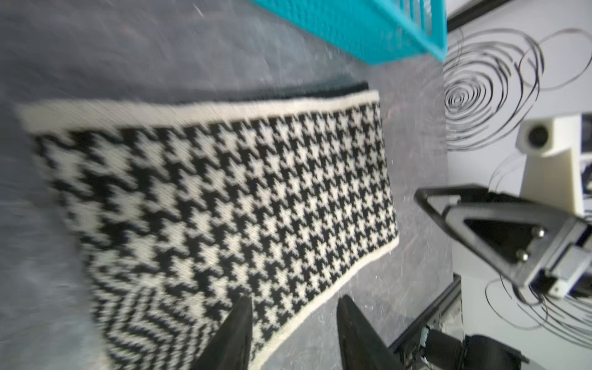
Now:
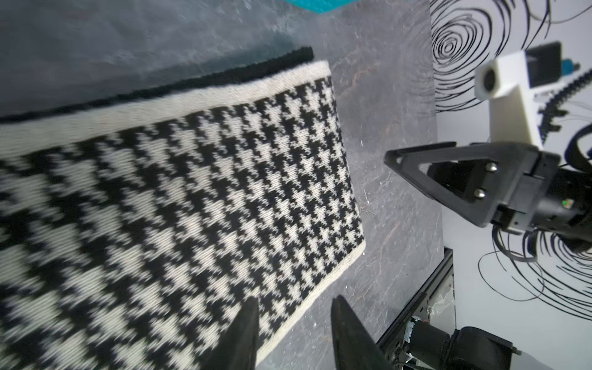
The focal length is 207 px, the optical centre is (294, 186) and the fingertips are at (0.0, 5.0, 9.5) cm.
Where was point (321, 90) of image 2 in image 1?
[374, 109]
